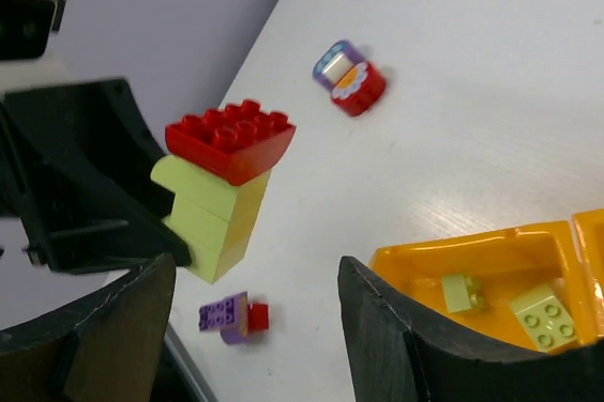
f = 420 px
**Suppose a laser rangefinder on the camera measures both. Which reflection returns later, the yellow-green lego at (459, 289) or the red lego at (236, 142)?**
The yellow-green lego

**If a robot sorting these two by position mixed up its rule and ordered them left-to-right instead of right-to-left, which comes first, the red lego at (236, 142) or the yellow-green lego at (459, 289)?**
The red lego

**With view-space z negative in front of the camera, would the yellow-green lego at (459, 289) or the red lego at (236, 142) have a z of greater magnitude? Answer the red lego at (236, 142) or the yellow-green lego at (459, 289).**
The yellow-green lego

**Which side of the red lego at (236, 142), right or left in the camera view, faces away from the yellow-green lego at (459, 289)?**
Left

